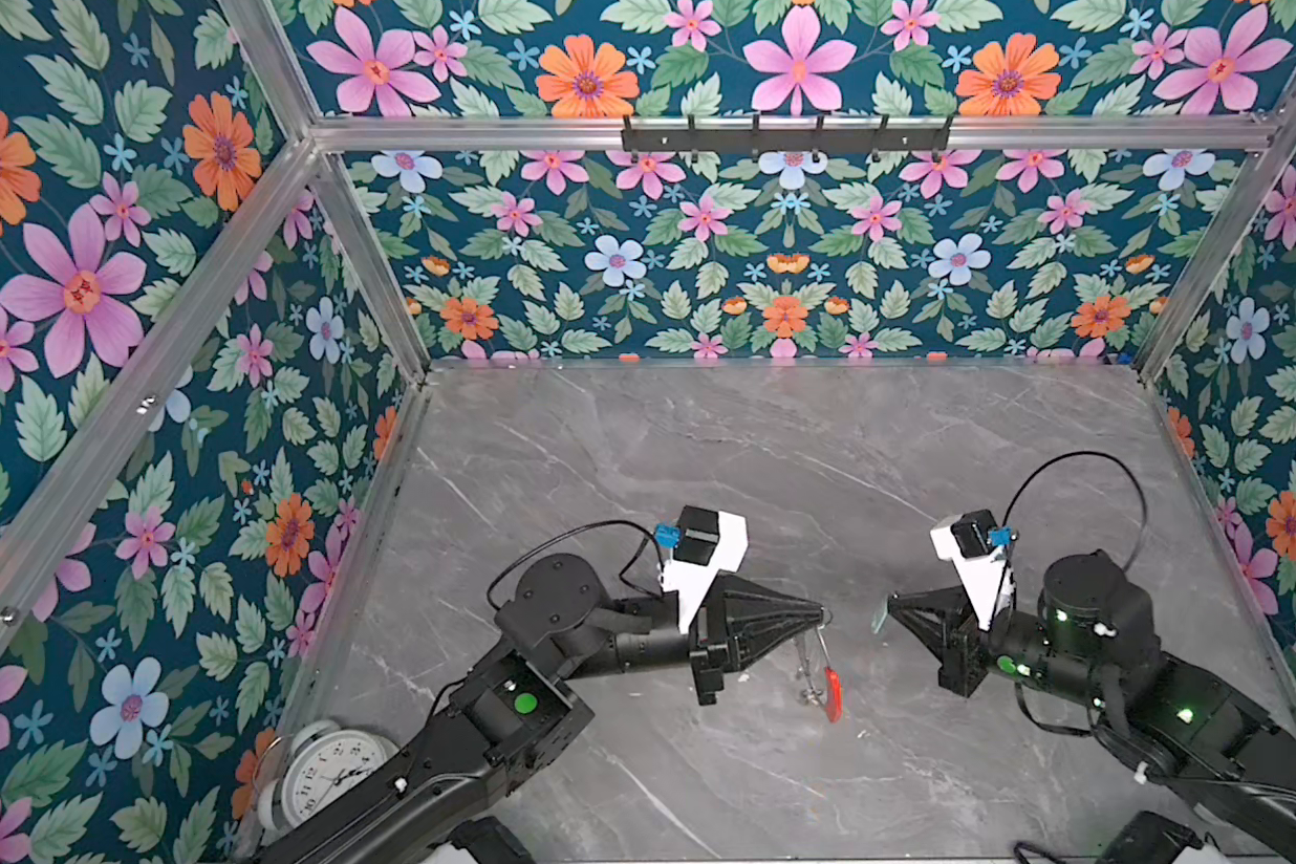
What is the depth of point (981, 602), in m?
0.657
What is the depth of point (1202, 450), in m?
1.140
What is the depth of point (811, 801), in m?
0.829
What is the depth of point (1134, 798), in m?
0.832
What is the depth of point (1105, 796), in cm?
82.7
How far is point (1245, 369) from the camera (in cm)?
104.8
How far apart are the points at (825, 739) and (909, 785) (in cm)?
10.1
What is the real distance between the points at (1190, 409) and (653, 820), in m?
0.963
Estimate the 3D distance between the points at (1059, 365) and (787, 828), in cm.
83.6
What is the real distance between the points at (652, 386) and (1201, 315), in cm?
83.8
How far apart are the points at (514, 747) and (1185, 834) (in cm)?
56.9
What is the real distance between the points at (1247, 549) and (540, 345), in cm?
107.8
